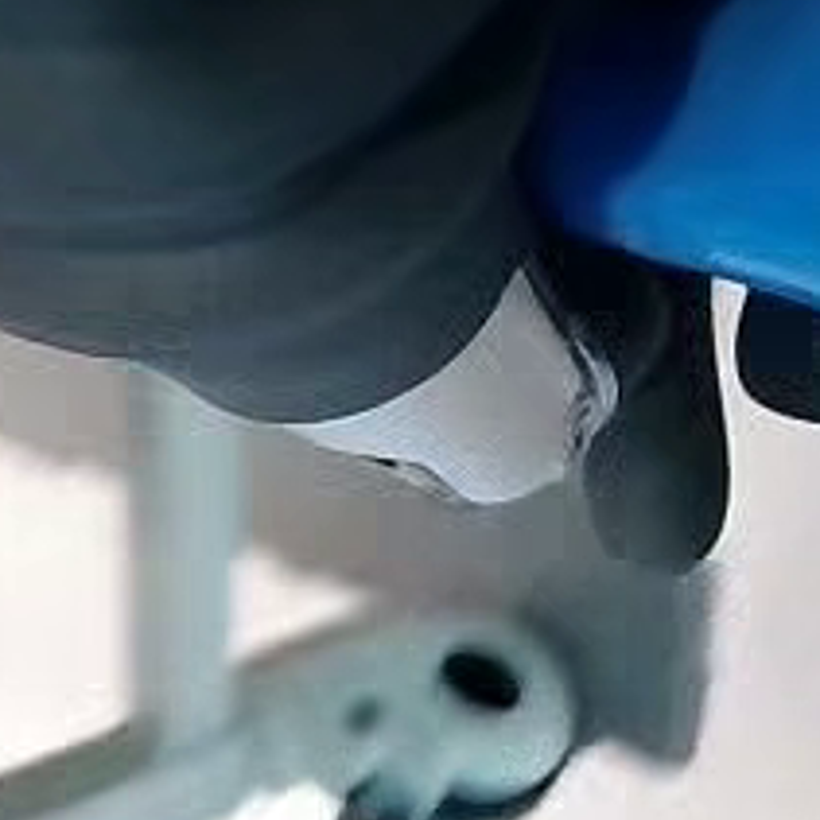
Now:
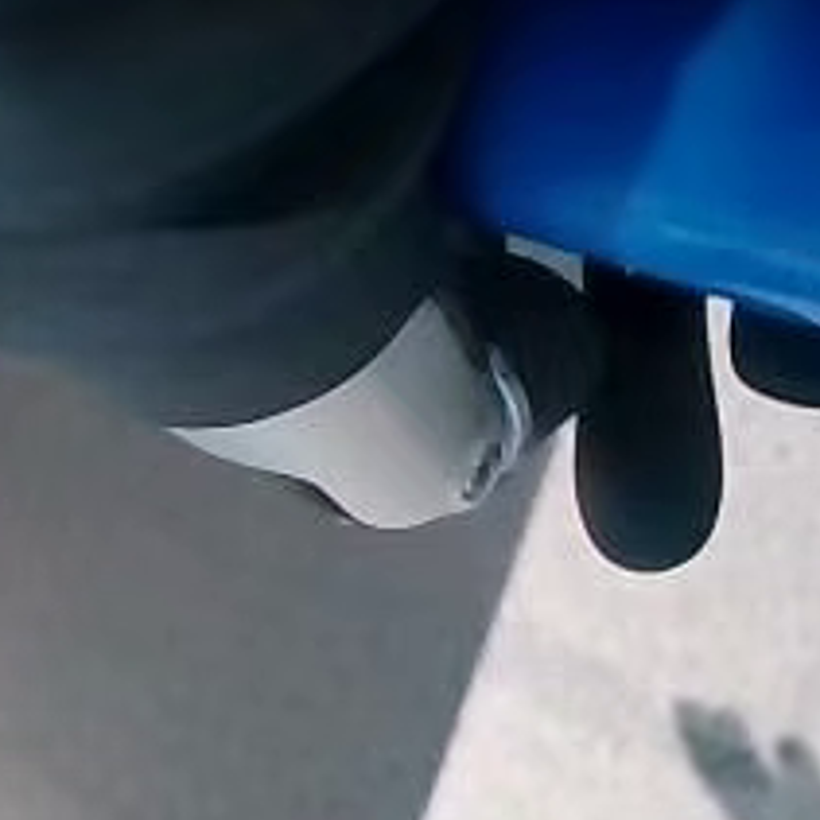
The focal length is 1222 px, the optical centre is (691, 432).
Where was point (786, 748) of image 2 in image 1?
out of view
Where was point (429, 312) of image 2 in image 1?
on the gripper
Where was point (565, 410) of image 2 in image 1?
on the gripper
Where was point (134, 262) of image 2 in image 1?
on the gripper
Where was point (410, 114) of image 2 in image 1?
on the gripper
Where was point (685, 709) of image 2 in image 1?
out of view
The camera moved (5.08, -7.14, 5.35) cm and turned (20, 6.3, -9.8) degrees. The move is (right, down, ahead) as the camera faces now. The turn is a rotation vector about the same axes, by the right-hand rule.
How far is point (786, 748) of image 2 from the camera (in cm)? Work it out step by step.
Same point in image 1: out of view, so can't triangulate
Depth by eye: about 40.7 cm
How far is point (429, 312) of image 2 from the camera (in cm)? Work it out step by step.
Same point in image 1: it moves with the camera, so can't triangulate
Depth by eye: about 9.3 cm
